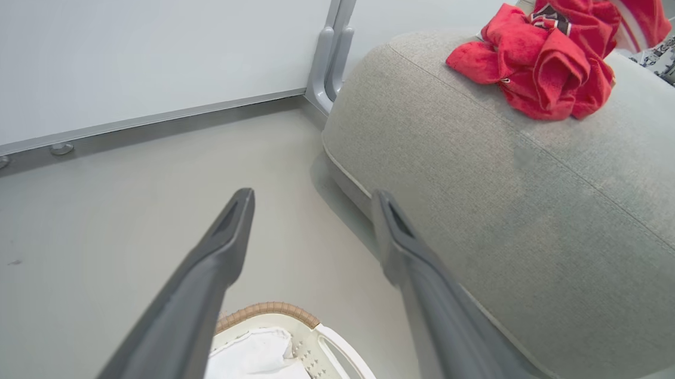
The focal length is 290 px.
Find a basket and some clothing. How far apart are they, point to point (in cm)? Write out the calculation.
Basket: pixel (264, 315), depth: about 31.3 cm
Clothing: pixel (543, 49), depth: about 29.6 cm
Difference in the image plane: about 40.8 cm
Depth difference = 31.3 - 29.6 = 1.7 cm
Distance = sqrt(difference in the image plane^2 + depth difference^2) = sqrt(40.8^2 + 1.7^2) = 40.8 cm
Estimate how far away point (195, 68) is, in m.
0.55
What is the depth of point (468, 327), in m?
0.06
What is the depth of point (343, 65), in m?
0.78
